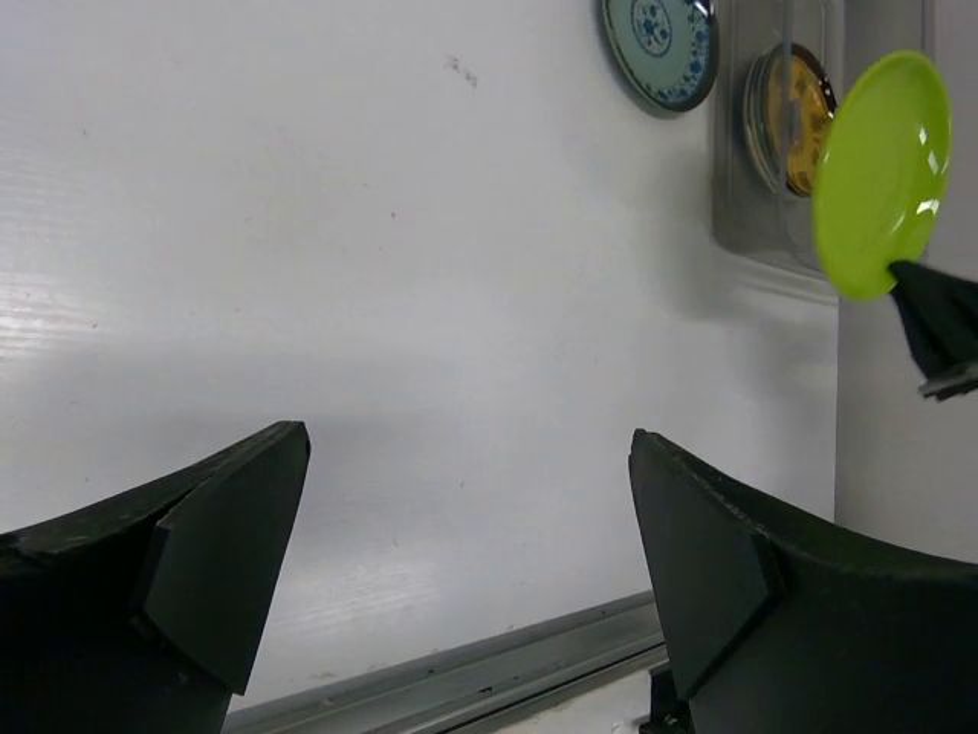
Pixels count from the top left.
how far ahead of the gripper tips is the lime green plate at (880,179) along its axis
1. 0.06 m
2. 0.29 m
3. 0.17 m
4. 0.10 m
2

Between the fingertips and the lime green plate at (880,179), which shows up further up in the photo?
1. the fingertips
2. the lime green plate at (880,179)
2

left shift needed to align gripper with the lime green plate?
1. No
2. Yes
1

